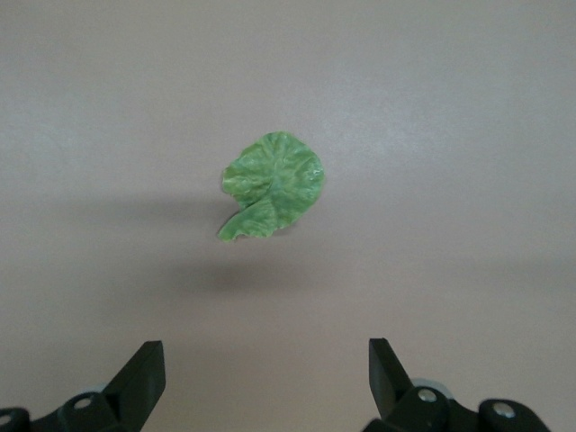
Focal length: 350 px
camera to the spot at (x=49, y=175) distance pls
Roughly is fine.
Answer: approximately 16 inches
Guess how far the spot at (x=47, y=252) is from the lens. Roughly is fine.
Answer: approximately 17 inches
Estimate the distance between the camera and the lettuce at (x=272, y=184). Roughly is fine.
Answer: approximately 16 inches
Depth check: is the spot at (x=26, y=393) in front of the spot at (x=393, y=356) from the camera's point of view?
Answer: no
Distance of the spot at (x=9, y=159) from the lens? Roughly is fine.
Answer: approximately 16 inches
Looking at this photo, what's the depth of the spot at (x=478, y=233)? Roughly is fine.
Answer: approximately 16 inches
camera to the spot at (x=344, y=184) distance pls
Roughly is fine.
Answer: approximately 16 inches
